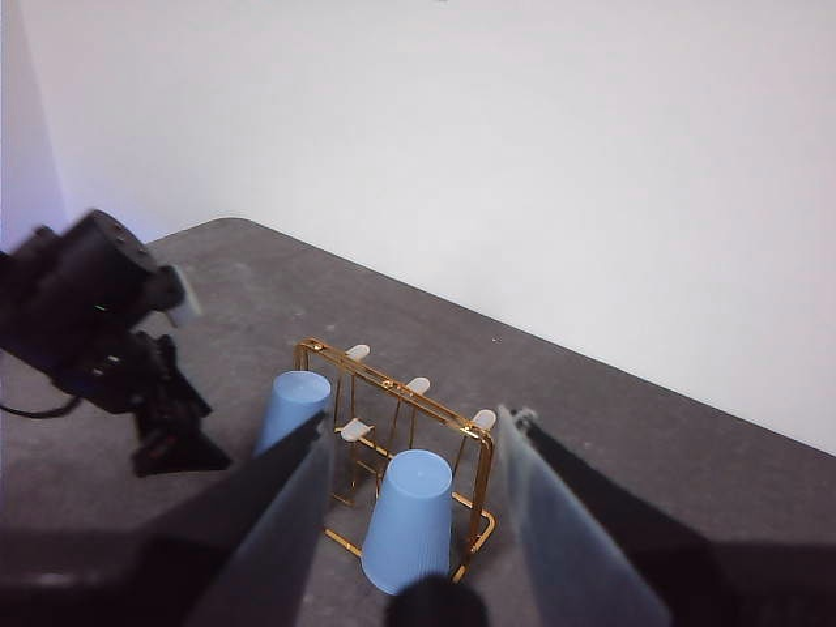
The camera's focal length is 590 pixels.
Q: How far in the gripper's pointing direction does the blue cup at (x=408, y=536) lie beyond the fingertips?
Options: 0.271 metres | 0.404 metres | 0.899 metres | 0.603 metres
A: 0.271 metres
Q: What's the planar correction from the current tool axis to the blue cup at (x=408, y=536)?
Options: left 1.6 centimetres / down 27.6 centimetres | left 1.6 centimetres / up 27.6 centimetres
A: left 1.6 centimetres / down 27.6 centimetres
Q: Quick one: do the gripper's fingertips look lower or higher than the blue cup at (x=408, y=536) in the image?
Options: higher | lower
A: higher
